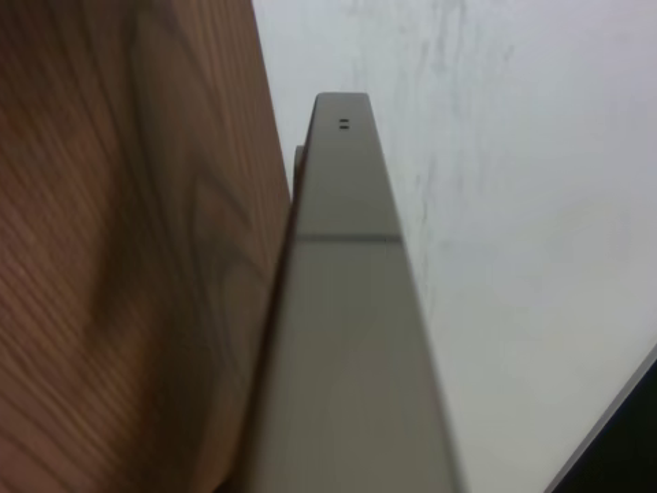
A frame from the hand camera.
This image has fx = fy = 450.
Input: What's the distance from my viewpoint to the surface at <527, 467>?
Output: approximately 0.639 m
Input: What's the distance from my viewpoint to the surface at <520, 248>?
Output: approximately 0.367 m
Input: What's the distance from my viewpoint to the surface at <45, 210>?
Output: approximately 0.227 m
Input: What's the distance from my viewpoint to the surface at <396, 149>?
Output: approximately 0.352 m
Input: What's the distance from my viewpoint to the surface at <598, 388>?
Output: approximately 0.446 m
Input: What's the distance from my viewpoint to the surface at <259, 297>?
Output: approximately 0.452 m
